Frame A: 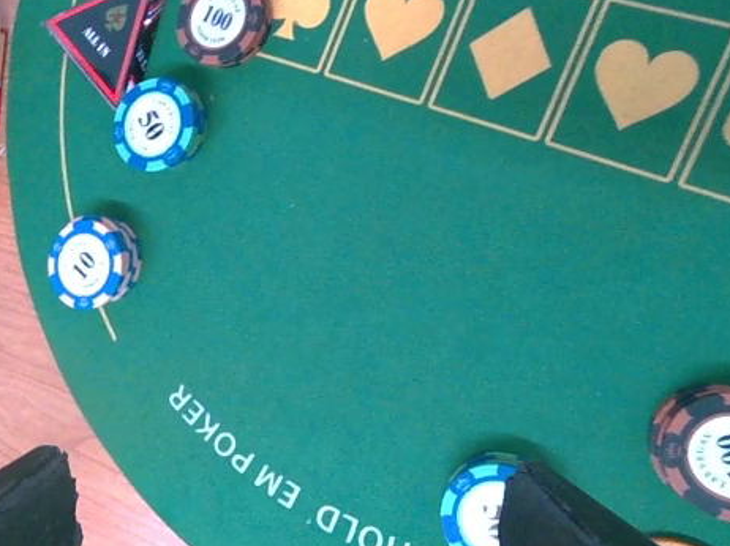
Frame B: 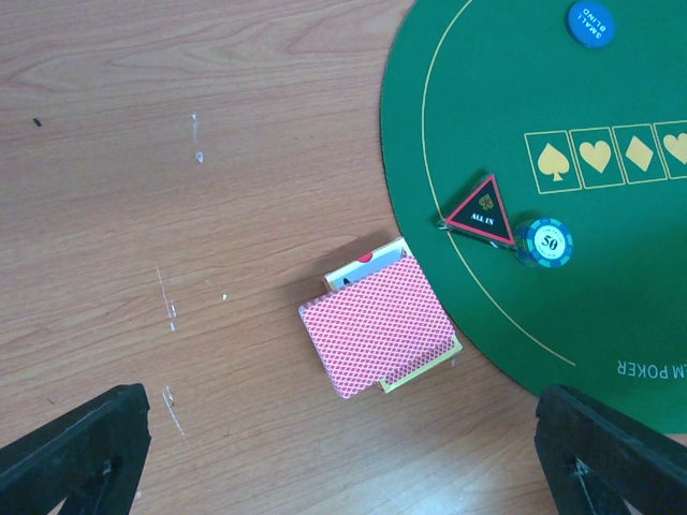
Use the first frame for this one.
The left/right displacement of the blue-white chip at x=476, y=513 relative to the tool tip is 0.06 m to the right.
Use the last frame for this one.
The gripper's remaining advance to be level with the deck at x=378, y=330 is 0.16 m.
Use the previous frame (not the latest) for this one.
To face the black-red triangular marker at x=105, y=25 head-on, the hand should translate 0.09 m to the left and 0.05 m up.
